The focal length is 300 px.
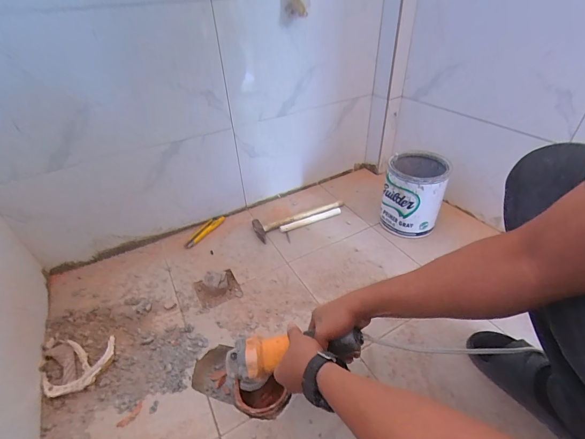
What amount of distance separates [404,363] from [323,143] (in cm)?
76.2

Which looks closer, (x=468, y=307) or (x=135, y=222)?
(x=468, y=307)

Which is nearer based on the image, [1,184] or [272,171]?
[1,184]

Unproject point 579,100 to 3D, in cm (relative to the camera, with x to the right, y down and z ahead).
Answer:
(63.3, -26.3, 66.6)

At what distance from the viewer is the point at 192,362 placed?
638 mm

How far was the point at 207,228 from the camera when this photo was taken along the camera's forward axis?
3.202 feet

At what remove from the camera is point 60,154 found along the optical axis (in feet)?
2.470

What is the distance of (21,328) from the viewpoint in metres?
0.643

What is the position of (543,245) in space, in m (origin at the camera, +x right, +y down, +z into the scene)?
(0.275, 0.028, 0.331)

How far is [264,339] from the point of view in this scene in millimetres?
545

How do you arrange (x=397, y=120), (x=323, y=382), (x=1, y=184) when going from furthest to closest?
(x=397, y=120), (x=1, y=184), (x=323, y=382)

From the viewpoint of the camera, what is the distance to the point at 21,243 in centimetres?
79.1

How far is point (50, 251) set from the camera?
85.6 centimetres

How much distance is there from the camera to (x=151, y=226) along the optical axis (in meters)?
0.962

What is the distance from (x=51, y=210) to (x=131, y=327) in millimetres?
392

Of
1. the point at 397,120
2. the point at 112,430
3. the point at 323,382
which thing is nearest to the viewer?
the point at 323,382

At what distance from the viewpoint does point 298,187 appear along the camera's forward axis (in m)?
1.169

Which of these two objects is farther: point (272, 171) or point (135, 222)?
point (272, 171)

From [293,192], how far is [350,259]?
0.397 m

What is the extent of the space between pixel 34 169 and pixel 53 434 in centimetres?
58.3

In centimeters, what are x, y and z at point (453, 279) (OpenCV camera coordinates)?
(21.3, 7.9, 40.1)

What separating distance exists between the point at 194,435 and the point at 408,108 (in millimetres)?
1059

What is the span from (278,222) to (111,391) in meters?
0.588
